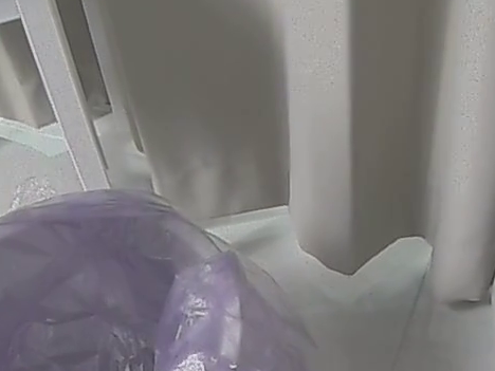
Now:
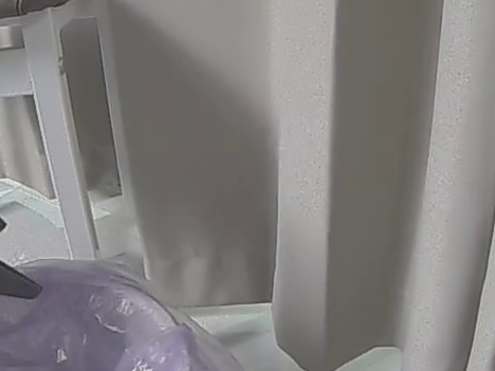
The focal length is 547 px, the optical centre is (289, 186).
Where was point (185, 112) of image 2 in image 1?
[180, 16]
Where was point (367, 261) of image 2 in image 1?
[389, 152]
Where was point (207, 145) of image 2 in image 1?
[207, 48]
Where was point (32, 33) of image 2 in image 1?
out of view
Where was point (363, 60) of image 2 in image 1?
out of view
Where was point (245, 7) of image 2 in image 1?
out of view
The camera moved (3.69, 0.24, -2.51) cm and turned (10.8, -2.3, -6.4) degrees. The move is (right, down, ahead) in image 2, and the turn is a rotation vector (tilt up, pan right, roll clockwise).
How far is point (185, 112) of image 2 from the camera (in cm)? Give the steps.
In image 1: (180, 16)
Lens distortion: too large to triangulate
Depth by eye ≈ 55.5 cm
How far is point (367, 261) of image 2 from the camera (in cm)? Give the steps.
In image 1: (389, 152)
Lens distortion: small
Without the rotation = (389, 152) rotated by (-10.8, 2.3, 6.4) degrees = (410, 268)
Parallax in x = 410 − 367 = 43 px
Pixels from centre = 410 − 289 = 121 px
Depth = (focal length × move right − pixels from centre × move ahead) ÷ parallax = (547 × 3.69 − 121 × (-2.51)) ÷ 43 = (2018.43 − (-303.71)) ÷ 43 = 2322.14 ÷ 43 = 54.0 cm
